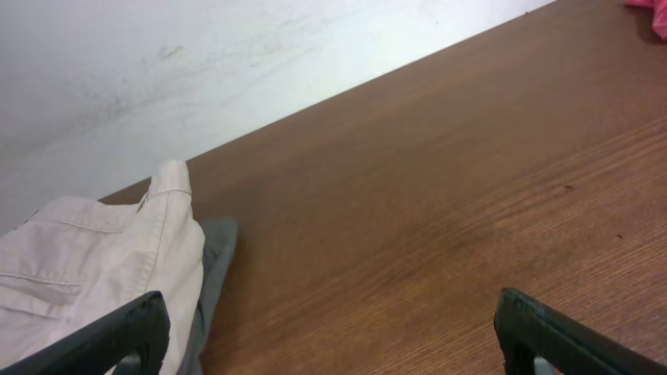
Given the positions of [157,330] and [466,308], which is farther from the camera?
[466,308]

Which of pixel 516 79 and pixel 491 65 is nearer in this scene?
pixel 516 79

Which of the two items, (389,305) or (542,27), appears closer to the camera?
(389,305)

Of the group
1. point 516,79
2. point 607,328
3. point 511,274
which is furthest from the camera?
point 516,79

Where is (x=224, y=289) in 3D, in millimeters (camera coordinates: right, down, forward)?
(-110, 101, 339)

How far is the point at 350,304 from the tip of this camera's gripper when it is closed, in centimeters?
19.8

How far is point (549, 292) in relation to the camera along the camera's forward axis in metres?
0.241

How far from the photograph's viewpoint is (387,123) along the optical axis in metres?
0.495

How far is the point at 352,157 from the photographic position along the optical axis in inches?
17.83

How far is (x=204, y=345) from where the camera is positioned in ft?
0.953

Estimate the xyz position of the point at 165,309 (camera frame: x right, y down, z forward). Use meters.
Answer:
(-0.048, 0.034, 0.095)

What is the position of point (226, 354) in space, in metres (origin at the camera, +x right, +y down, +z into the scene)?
(-0.090, 0.139, 0.280)

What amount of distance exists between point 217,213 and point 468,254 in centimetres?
31.5

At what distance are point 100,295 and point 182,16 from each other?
423 millimetres

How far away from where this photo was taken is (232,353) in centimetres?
28.0

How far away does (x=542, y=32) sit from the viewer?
0.577 metres

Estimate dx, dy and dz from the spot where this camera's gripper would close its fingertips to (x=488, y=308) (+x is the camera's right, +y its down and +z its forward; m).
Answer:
(0.113, 0.054, 0.149)

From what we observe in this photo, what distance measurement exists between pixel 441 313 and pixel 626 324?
0.112m

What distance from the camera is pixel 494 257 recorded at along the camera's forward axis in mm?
275

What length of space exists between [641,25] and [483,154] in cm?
36.8

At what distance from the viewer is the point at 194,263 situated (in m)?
0.293

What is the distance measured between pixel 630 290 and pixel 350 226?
0.225 metres

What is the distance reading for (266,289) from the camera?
323 millimetres

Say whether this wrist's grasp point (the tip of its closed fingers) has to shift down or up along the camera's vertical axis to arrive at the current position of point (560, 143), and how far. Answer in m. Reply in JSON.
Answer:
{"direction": "up", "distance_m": 0.081}

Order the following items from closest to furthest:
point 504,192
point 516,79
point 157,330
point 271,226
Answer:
point 157,330 < point 504,192 < point 271,226 < point 516,79

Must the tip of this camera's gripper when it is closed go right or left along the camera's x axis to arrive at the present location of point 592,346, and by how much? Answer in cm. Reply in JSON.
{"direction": "right", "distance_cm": 4.9}

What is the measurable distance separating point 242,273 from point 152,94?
0.361m
